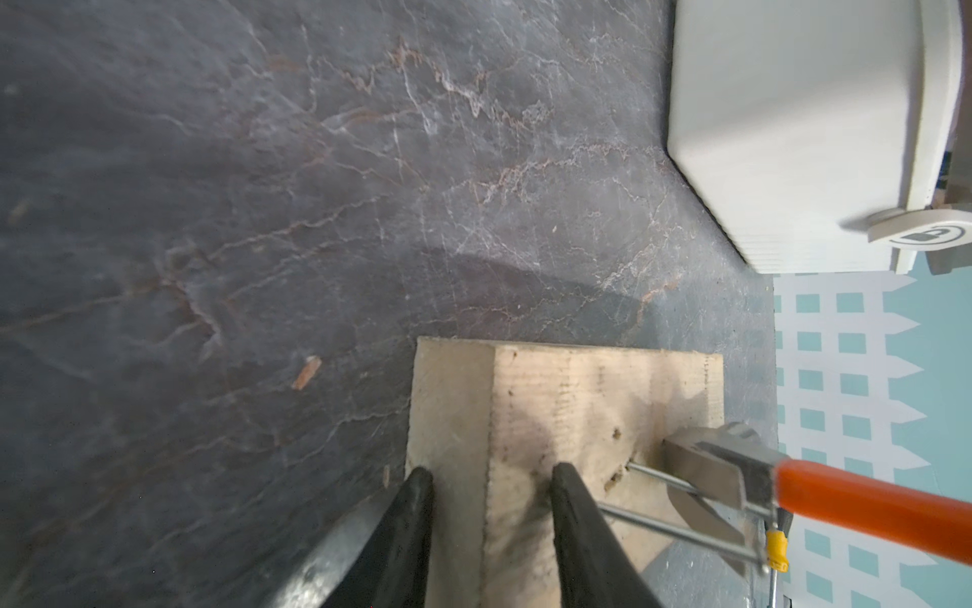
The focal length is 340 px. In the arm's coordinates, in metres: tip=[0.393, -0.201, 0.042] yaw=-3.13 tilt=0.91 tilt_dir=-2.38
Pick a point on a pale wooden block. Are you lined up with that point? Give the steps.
Pale wooden block: at (589, 401)
Spot straight below the gripper: (490, 487)
Offset right in the image: about 0.032 m
Offset up in the image: about 0.020 m
Image right, in the arm's axes = (cos(yaw), sin(yaw)) = (cos(-3.13), sin(-3.13)) = (-1.000, -0.012)
Image up, in the arm's axes = (-sin(yaw), cos(yaw)) = (0.012, -1.000)
Move = offset right * image right + offset up * image up = 0.032 * (-1.000, -0.012) + 0.020 * (0.012, -1.000) = (-0.032, -0.020) m
New position = tip + move = (0.393, -0.201) + (-0.032, -0.020) = (0.361, -0.221) m
Length of the move = sqrt((-0.032)^2 + (-0.020)^2) = 0.038 m
Lined up (within 0.02 m)? 0.038 >= 0.02, so no
